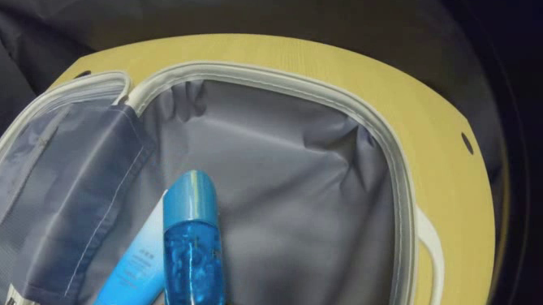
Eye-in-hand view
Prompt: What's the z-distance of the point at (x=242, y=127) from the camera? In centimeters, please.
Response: I'd estimate 22.8 cm.

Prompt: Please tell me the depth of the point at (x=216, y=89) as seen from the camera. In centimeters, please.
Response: It's about 21.2 cm away.

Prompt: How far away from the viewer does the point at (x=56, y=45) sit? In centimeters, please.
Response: I'd say 43.8 cm.

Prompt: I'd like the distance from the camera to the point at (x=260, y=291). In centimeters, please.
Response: Maybe 14.5 cm.

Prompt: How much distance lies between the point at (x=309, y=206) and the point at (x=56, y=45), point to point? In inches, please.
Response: Looks like 26.0 in.

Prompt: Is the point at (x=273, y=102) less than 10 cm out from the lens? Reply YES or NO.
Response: NO

